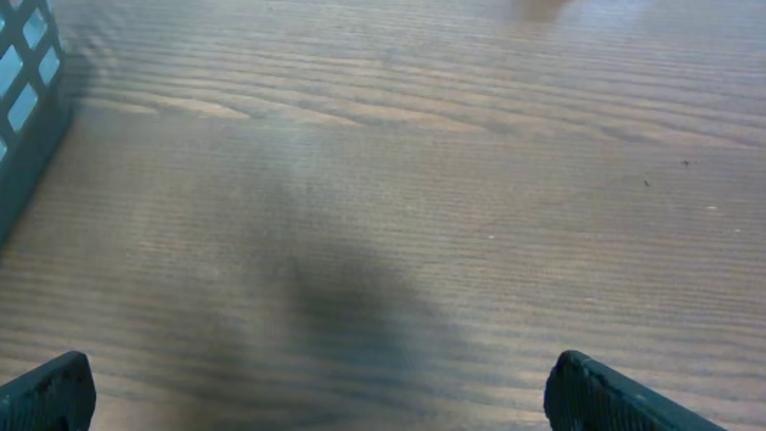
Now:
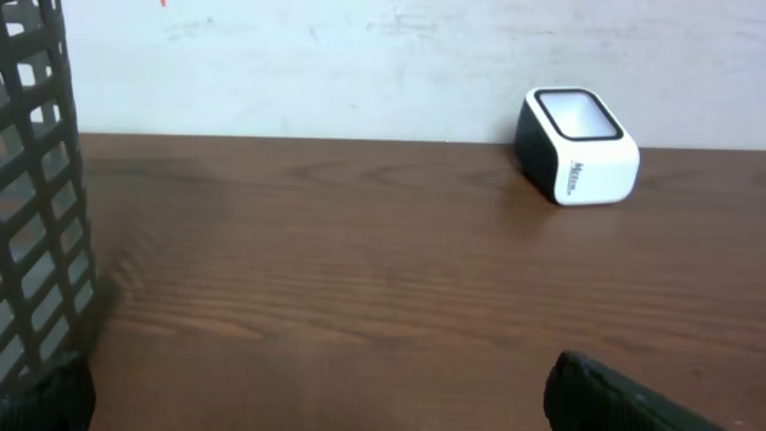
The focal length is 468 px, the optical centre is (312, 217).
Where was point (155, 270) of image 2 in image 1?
[129, 47]
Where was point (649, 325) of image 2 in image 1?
[650, 117]
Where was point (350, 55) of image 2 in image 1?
out of view
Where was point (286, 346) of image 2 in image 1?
[273, 127]
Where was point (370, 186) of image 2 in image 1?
out of view
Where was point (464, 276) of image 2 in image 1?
[466, 62]
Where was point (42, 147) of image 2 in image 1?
out of view
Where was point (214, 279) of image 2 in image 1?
[195, 57]
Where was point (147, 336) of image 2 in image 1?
[126, 115]
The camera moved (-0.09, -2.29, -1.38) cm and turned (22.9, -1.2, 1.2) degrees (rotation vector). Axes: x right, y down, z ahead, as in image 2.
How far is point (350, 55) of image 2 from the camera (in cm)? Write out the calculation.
In image 1: out of view, so can't triangulate
Depth ≈ 57.4 cm
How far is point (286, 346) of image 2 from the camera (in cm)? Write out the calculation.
In image 1: (273, 127)
Lens distortion: small
With the camera's turn undone = (273, 127) rotated by (-22.9, 1.2, -1.2) degrees = (283, 317)
Shift in y = 317 − 346 = -29 px
Pixels from centre = 317 − 217 = 100 px
Depth = (focal length × move down − pixels from centre × move ahead) / shift = (468 × (-2.29) − 100 × (-1.38)) / (-29) = (-1071.72 − (-138)) / (-29) = -933.72 / (-29) = 32.2 cm
